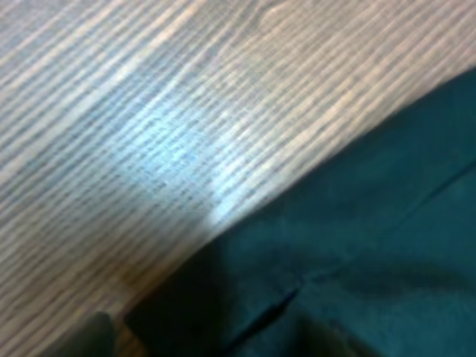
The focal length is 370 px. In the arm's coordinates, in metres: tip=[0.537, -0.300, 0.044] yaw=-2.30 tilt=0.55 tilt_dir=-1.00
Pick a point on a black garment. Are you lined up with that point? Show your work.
Black garment: pixel (409, 252)
Going straight down, the gripper lands at: (198, 305)
Error right in the picture ≈ 0.080 m
Error up in the picture ≈ 0.018 m
Picture right, in the arm's axes = (cos(yaw), sin(yaw)) = (cos(-2.30), sin(-2.30)) = (-0.666, -0.746)
Picture up, in the arm's axes = (-sin(yaw), cos(yaw)) = (0.746, -0.666)
Move = error right · picture right + error up · picture up = 0.080 · (-0.666, -0.746) + 0.018 · (0.746, -0.666) = (-0.040, -0.072) m
Target = tip + move = (0.537, -0.300) + (-0.040, -0.072) = (0.497, -0.372) m
Distance to move = √((-0.040)² + (-0.072)²) = 0.082 m
Lined up (within 0.02 m)? 0.082 ≥ 0.02, so no
